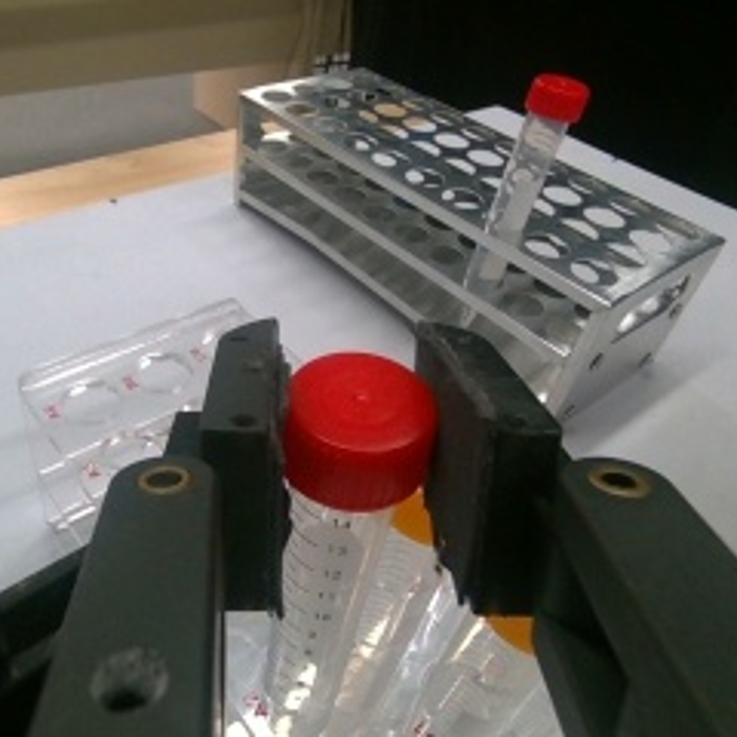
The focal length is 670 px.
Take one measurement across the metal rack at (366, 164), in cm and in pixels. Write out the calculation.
Real size ≈ 25.8 cm
Edge pixels: (239, 126), (665, 339)
Size in the image = √((665 − 239)² + (339 − 126)²) = 476 px
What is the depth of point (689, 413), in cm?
32.0
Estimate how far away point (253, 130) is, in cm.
39.3
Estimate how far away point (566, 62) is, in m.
1.19
